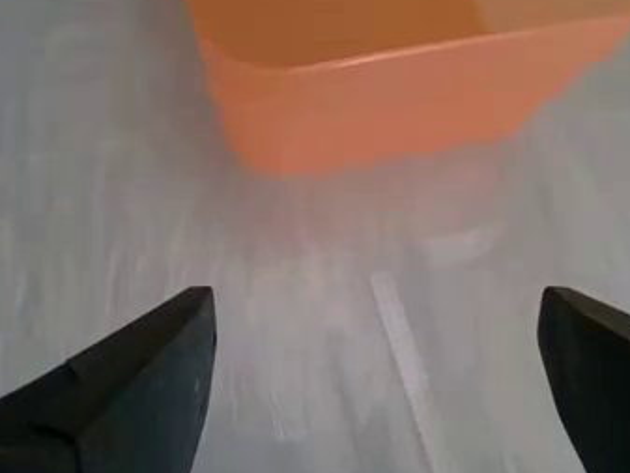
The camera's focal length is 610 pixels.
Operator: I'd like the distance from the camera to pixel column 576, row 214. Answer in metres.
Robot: 0.207
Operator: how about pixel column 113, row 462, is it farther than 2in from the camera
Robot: yep
